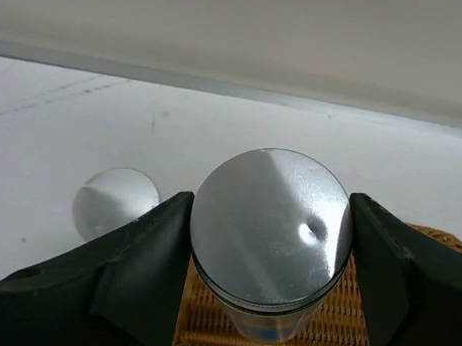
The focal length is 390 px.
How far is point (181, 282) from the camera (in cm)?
13.4
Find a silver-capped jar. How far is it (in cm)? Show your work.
Pixel: (273, 223)
Edge pixels: (224, 163), (320, 301)
Span in the image = √((320 − 224)² + (301 − 163)²) = 168 px
True span ≈ 5.7 cm
Depth = focal length × true span ÷ span in the image = 390 × 5.7 ÷ 168 = 13.2 cm
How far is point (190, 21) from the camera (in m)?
0.458
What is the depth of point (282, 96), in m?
0.538
